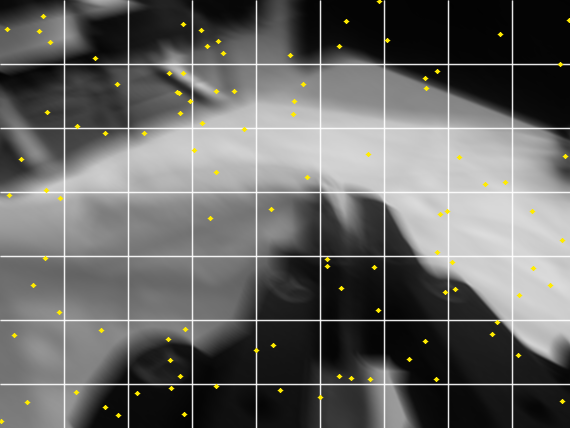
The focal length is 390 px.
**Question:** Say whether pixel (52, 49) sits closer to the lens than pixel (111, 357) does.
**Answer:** No

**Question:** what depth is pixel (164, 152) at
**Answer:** 48.3 cm

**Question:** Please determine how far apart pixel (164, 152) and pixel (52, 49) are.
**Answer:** 157.2 cm

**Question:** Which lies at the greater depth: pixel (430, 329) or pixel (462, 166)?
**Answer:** Pixel (462, 166)

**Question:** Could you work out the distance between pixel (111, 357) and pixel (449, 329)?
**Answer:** 28.6 cm

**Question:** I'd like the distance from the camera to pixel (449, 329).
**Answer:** 6.0 cm

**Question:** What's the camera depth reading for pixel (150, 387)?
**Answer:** 5.3 cm

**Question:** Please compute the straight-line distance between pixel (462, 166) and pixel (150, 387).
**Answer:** 46.0 cm

